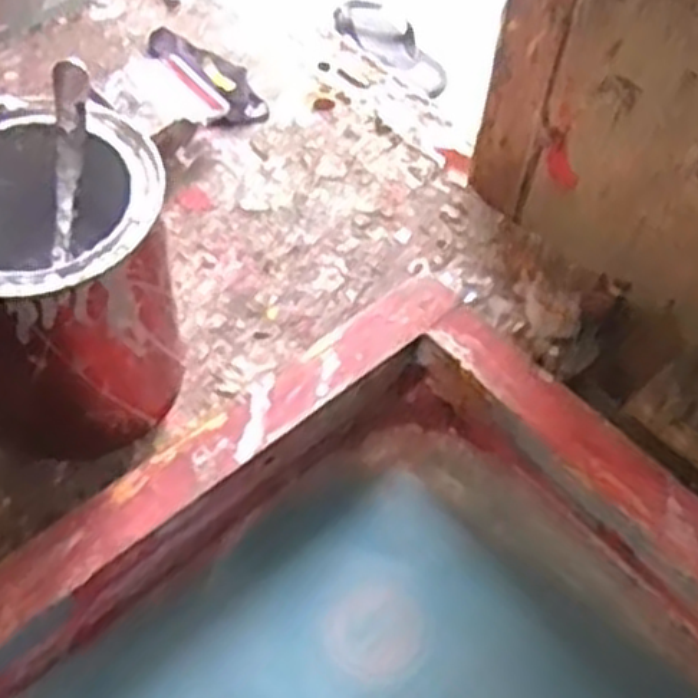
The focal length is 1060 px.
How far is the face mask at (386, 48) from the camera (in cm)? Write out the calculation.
Edges: (339, 5), (444, 90)
Real size: about 21.9 cm
Apparent size = sqrt((444 - 339)^2 + (90 - 5)^2) = 135 px
Depth = focal length * real size / apparent size = 1060 * 21.9 / 135 = 172.0 cm
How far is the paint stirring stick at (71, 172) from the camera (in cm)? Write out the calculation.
Edges: (69, 59), (67, 260)
Real size: about 9.2 cm
Apparent size = sqrt((69 - 67)^2 + (260 - 59)^2) = 201 px
Depth = focal length * real size / apparent size = 1060 * 9.2 / 201 = 48.5 cm
